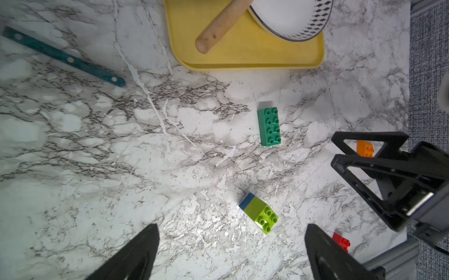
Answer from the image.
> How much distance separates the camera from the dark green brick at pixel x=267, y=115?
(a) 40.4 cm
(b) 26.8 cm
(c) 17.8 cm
b
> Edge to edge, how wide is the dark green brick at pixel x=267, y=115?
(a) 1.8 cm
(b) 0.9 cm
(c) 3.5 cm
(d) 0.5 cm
c
